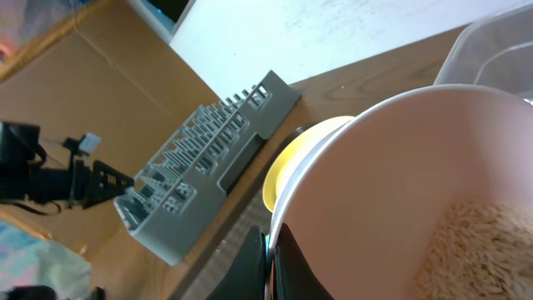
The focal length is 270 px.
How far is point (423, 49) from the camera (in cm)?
44.2
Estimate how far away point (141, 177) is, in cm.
87.7
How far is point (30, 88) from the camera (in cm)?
89.8
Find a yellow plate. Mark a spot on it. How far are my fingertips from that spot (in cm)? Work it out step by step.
Where the fingertips would meet: pixel (263, 248), depth ≈ 9.5 cm
Yellow plate: pixel (284, 166), depth ≈ 46.6 cm
Ahead = object depth - fingertip depth = 46.6 - 9.5 = 37.1 cm
Right of the fingertips ≈ 3.5 cm
Down from the fingertips ≈ -0.5 cm
Total distance = √(ahead² + right² + down²) = √(37.1² + 3.5² + (-0.5)²) = 37.3 cm
